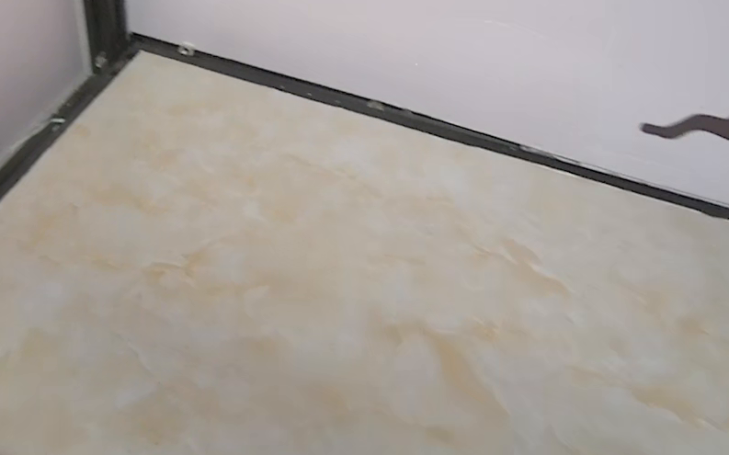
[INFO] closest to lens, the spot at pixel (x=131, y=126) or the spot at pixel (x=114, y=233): spot at pixel (x=114, y=233)
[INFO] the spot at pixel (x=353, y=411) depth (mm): 351
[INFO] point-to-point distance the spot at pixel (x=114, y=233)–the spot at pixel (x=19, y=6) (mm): 210
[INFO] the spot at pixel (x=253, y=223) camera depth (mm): 423
